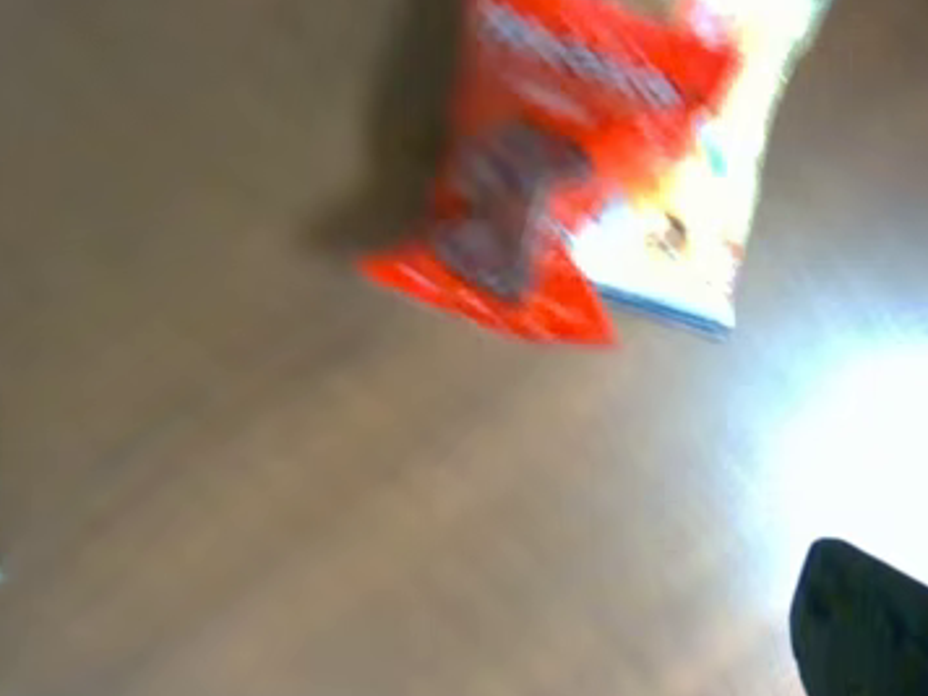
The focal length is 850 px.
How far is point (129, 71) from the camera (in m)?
0.422
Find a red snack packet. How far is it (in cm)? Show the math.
Pixel: (587, 84)
Endpoints: (486, 324), (612, 0)
Size in the image = √((612 - 486)² + (324 - 0)²) = 348 px
Real size ≈ 14.4 cm
Depth = focal length × real size / size in the image = 850 × 14.4 / 348 = 35.2 cm
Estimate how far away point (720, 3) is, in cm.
34.6
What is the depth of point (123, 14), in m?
0.421
